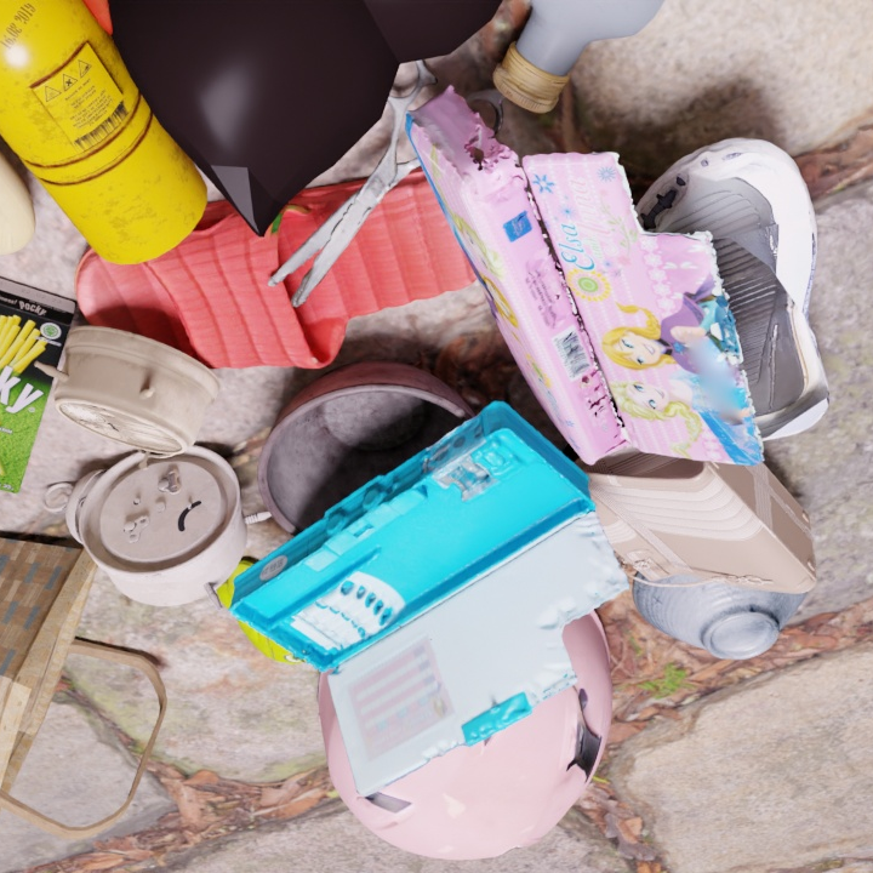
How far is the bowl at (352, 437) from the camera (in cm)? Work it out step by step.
Edges: (263, 503), (444, 382)
Real size ≈ 13.7 cm
Apparent size = √((444 - 263)² + (503 - 382)²) = 218 px
Focal length ≈ 1110 px
Depth = focal length × real size / apparent size = 1110 × 13.7 / 218 = 69.8 cm
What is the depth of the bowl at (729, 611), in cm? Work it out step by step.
Edges: (631, 585), (797, 610)
Real size ≈ 12.4 cm
Apparent size = √((797 - 631)² + (610 - 585)²) = 168 px
Depth = focal length × real size / apparent size = 1110 × 12.4 / 168 = 81.9 cm
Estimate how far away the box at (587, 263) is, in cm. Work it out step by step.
Edges: (411, 114), (762, 460)
Real size ≈ 25.2 cm
Apparent size = √((762 - 411)² + (460 - 114)²) = 493 px
Depth = focal length × real size / apparent size = 1110 × 25.2 / 493 = 56.7 cm
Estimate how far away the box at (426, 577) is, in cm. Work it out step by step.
Edges: (299, 660), (583, 473)
Real size ≈ 21.0 cm
Apparent size = √((583 - 299)² + (660 - 473)²) = 340 px
Depth = focal length × real size / apparent size = 1110 × 21.0 / 340 = 68.6 cm
